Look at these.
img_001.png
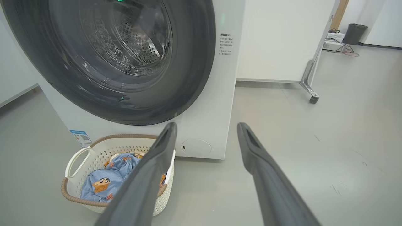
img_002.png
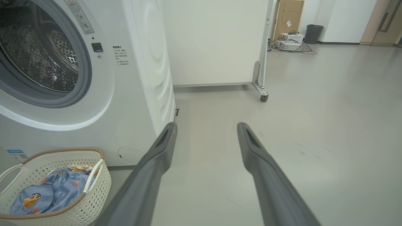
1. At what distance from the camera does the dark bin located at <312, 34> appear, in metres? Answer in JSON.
{"result_m": 2.599}
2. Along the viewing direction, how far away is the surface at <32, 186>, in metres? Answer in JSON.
{"result_m": 0.487}
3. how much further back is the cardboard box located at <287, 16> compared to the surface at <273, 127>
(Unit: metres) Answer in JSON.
{"result_m": 1.749}
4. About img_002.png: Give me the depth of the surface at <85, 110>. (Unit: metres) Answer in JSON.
{"result_m": 0.485}
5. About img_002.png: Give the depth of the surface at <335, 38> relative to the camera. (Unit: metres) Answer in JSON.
{"result_m": 2.472}
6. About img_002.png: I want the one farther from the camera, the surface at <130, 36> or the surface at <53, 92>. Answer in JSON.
{"result": "surface at <53, 92>"}
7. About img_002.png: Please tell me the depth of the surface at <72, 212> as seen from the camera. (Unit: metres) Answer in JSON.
{"result_m": 0.398}
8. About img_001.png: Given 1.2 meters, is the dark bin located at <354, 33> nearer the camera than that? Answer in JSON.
{"result": false}
